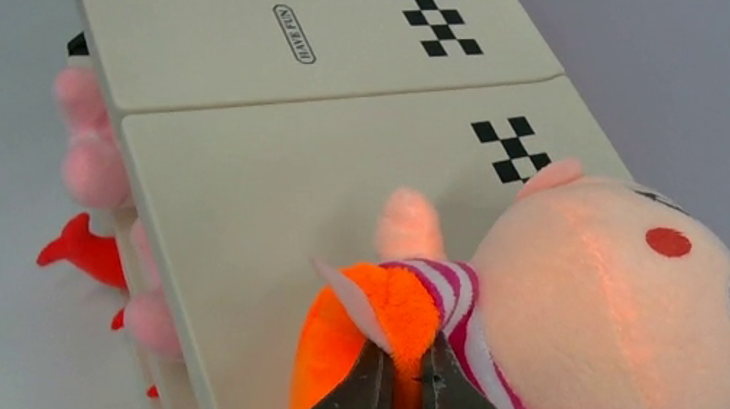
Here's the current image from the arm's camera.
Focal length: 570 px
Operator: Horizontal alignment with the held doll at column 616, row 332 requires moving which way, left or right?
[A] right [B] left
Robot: [A]
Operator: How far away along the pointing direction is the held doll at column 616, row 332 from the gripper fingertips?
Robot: 0.006 m
